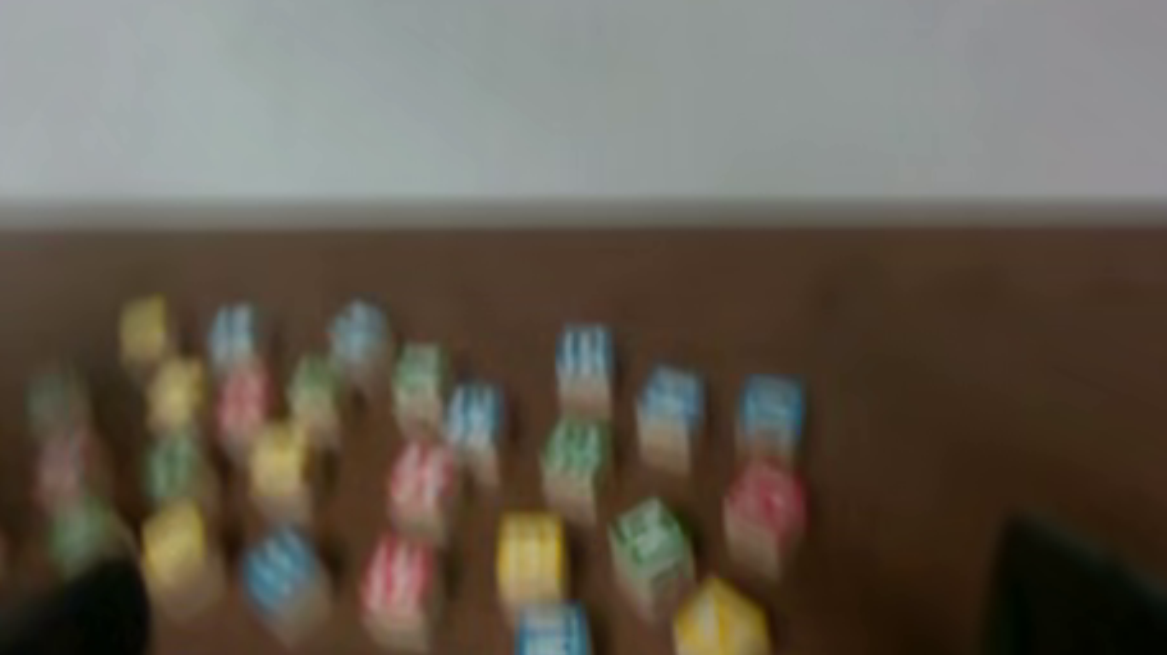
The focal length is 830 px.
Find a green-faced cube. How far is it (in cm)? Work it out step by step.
Location: (653, 569)
Opposite edges: (623, 514), (677, 595)
Size in the image = √((677 - 623)² + (595 - 514)²) = 97 px
Actual size ≈ 4.5 cm
Distance = focal length · actual size / size in the image = 830 · 4.5 / 97 = 38.5 cm
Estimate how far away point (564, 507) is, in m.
0.451
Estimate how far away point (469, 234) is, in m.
0.654
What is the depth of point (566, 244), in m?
0.620
